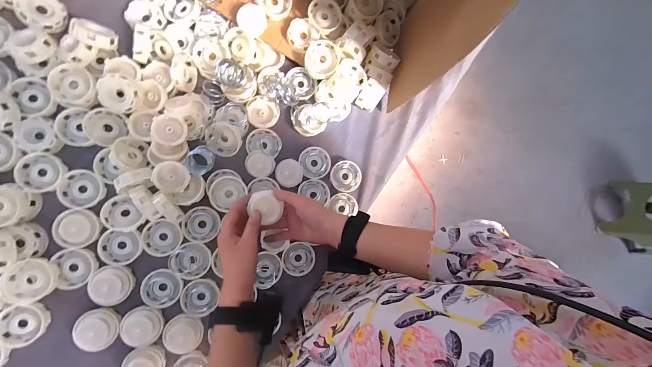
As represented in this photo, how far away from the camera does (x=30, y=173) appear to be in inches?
16.92

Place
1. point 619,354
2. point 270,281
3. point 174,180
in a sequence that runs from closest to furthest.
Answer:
point 619,354 → point 174,180 → point 270,281

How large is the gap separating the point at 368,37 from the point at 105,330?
64.6cm

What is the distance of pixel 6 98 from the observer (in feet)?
1.354

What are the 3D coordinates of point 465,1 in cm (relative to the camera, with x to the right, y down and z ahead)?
(18.3, -23.8, 35.9)

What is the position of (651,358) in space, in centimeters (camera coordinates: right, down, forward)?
(18.6, 10.0, 15.7)

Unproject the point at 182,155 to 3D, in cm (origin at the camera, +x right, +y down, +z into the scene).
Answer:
(-24.1, -4.7, 46.2)

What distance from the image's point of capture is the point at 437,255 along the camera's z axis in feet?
1.097

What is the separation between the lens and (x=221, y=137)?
48.3cm

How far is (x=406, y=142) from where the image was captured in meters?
0.562

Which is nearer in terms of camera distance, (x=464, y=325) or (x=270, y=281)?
(x=464, y=325)

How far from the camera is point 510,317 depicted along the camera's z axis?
0.200 meters

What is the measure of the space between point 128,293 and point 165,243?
0.092 m

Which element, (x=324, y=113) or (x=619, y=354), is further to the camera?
(x=324, y=113)

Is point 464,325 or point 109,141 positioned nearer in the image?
point 464,325

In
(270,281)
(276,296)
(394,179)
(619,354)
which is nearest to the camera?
(619,354)

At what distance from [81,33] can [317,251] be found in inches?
20.38

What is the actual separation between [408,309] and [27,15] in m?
0.675

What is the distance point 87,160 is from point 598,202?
140.5cm

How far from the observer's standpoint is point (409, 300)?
0.254m

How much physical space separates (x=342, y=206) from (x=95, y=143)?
1.391ft

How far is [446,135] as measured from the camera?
108.5cm

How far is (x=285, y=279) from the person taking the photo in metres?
0.507
